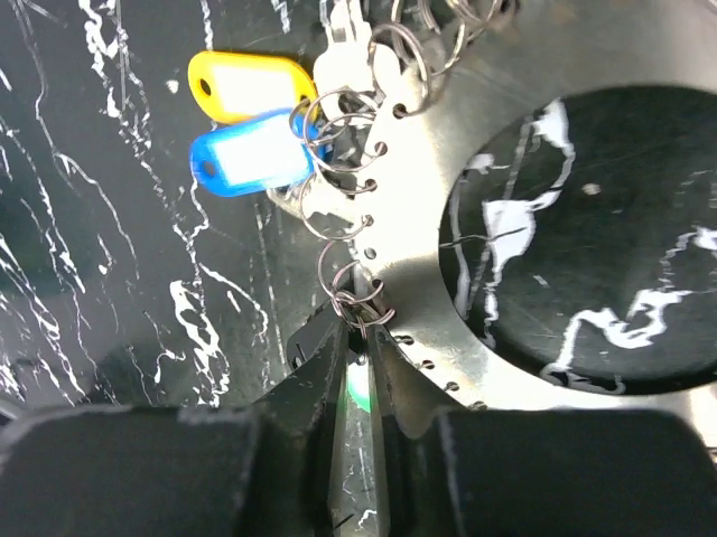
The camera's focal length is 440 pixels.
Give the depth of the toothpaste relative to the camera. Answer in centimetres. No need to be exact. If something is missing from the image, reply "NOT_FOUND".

NOT_FOUND

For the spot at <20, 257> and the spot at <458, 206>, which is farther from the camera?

The spot at <20, 257>

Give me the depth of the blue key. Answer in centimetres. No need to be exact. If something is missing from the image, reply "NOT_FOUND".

14 centimeters

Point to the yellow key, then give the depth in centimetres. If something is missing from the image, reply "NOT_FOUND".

<251, 81>, 13 centimeters

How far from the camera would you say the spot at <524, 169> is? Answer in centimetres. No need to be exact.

11 centimeters

